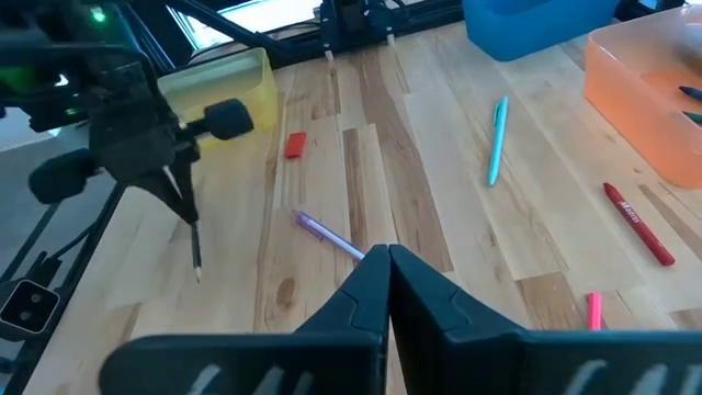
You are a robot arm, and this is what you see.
> From the camera, how far is pixel (591,230)?
A: 20 centimetres
B: 13 centimetres
C: 30 centimetres
C
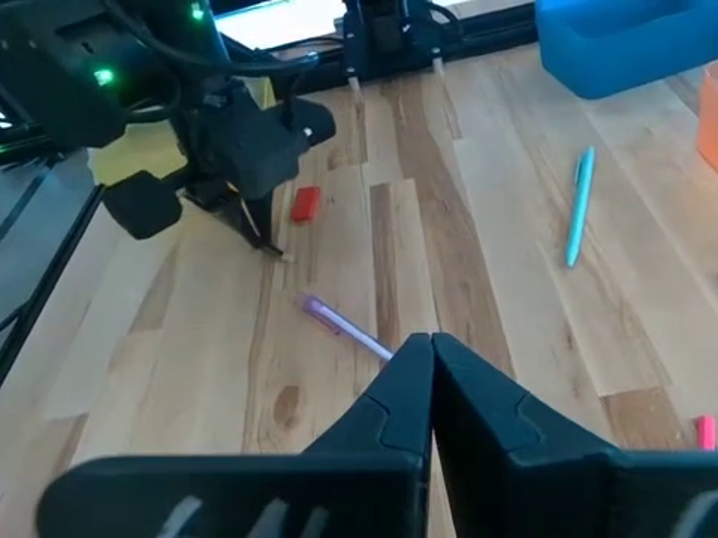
> From the camera, how far is pixel (512,280)?
A: 35 centimetres
B: 66 centimetres
C: 123 centimetres
D: 229 centimetres
A
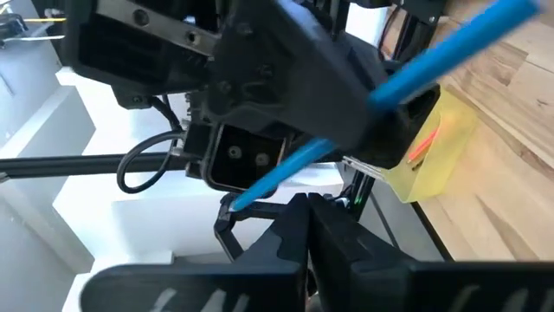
> From the camera, how far is pixel (47,38)?
A: 175 centimetres
B: 314 centimetres
B
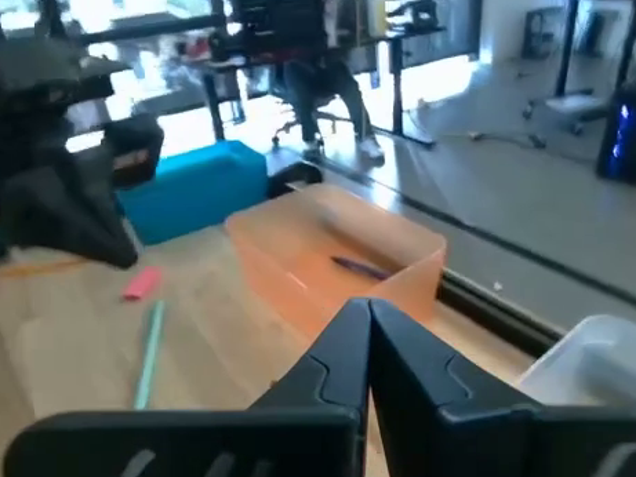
> From the camera, how far is pixel (388,255)?
A: 44 centimetres
B: 24 centimetres
A
